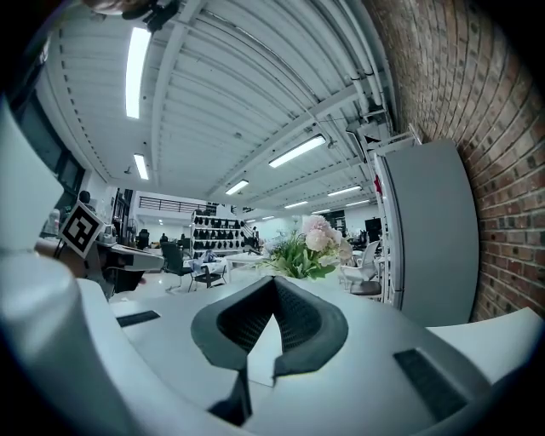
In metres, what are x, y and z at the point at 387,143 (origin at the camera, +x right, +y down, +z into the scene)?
(1.168, -0.728, 0.988)

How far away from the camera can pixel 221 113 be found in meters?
1.639

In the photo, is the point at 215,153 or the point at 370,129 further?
the point at 215,153

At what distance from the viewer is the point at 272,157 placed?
9.226 feet

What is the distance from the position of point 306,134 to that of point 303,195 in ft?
8.778

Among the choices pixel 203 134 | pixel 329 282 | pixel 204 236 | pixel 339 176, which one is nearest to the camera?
pixel 203 134

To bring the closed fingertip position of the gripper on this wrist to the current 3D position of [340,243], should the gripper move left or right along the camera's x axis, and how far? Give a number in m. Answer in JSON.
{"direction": "right", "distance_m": 0.154}

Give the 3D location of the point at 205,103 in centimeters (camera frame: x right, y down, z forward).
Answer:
(-99.4, -159.8, 140.4)

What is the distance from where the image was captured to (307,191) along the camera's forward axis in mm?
4387

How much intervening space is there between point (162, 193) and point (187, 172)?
5.013 ft

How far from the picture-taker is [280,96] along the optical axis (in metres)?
1.448

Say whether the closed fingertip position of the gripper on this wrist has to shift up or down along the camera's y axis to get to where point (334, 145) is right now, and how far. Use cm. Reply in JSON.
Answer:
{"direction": "up", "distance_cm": 118.3}

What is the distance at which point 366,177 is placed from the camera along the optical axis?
11.841ft

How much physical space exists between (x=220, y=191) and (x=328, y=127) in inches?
139.50

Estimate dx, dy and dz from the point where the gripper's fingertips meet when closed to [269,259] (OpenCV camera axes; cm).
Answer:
(-0.5, 6.4, 21.5)

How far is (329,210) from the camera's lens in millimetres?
4513

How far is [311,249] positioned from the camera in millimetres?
273

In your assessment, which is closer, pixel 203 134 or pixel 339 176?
pixel 203 134

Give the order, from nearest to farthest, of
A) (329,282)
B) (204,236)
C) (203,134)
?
(203,134), (329,282), (204,236)

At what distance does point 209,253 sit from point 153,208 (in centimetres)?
333.1

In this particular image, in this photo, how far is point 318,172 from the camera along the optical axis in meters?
3.487

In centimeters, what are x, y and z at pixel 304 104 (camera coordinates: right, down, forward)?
(44.6, -161.9, 155.4)

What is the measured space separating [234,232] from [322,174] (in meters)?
3.703

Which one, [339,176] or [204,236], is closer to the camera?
[339,176]

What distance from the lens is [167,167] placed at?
2693mm

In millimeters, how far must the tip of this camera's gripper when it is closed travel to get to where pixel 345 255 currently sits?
245

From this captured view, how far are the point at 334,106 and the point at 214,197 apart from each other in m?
4.190
